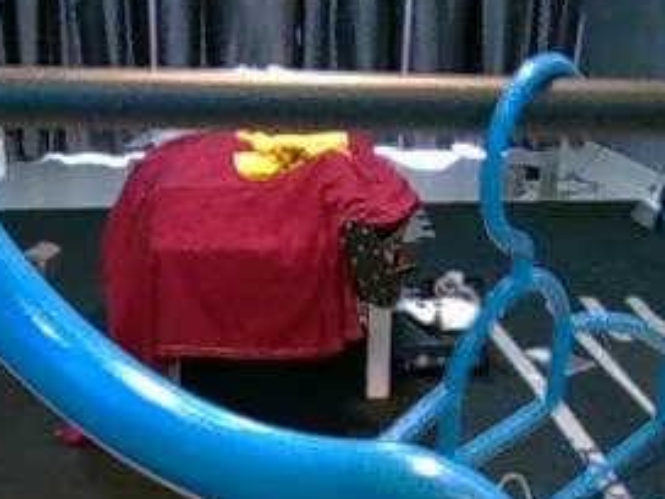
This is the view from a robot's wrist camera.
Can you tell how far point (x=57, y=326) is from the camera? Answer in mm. 62
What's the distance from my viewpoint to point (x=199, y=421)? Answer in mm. 63
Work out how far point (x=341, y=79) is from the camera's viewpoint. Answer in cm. 30
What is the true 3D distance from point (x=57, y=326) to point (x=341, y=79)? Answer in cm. 24
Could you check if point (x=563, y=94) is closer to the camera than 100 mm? no
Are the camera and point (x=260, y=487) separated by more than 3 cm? yes
